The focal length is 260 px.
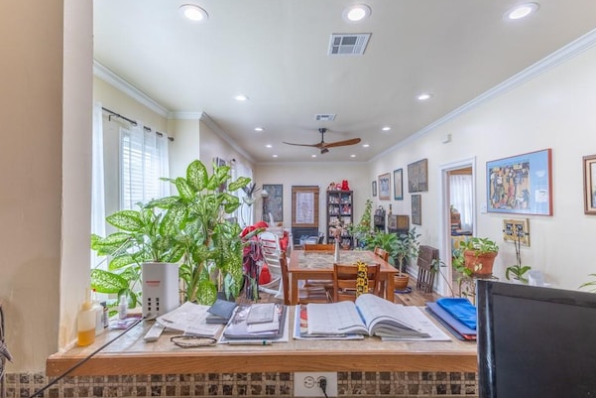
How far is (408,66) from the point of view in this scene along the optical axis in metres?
2.19

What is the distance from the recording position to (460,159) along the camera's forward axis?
10.9 feet

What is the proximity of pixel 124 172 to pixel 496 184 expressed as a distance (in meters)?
3.70

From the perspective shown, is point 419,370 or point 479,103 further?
point 479,103

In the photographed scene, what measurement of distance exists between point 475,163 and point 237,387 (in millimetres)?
3324

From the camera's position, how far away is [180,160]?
3323 millimetres

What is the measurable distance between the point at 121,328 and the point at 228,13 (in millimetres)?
1713

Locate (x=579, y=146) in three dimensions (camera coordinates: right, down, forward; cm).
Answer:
(208, -39, 191)

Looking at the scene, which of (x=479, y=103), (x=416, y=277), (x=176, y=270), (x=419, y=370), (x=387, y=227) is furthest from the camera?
(x=387, y=227)

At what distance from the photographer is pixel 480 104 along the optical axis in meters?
2.94

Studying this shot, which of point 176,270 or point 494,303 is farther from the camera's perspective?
point 176,270

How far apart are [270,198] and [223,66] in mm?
5623

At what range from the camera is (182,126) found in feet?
11.0

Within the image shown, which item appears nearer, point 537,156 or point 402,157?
point 537,156

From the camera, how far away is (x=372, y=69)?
2.24 metres

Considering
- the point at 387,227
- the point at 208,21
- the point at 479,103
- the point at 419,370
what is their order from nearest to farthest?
the point at 419,370, the point at 208,21, the point at 479,103, the point at 387,227

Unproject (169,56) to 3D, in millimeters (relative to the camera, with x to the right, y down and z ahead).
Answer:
(-988, -1097, 2039)

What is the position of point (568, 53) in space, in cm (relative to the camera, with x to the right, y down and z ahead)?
(201, -108, 193)

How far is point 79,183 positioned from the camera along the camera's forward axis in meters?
0.95

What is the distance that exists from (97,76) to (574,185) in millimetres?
3854

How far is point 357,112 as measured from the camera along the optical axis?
335 cm

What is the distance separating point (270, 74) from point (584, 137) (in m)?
2.45

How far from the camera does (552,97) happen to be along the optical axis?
6.93ft
